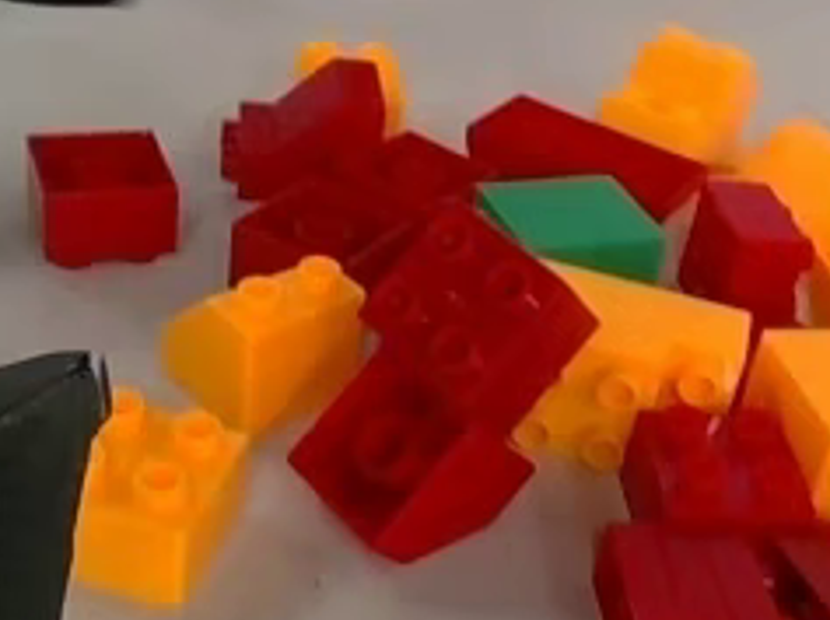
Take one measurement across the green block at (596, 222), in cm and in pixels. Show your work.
Actual span ≈ 4.5 cm
Endpoints: (479, 193), (663, 239)
Span in pixels = √((663 - 479)² + (239 - 193)²) = 190 px
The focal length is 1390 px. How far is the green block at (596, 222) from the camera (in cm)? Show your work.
Distance = focal length · actual span / span in pixels = 1390 · 4.5 / 190 = 32.9 cm
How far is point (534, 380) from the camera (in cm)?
26.9
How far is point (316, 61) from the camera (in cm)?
39.6
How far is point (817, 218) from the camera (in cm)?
38.6
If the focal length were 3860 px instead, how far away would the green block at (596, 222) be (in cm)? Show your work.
Distance = focal length · actual span / span in pixels = 3860 · 4.5 / 190 = 91.4 cm
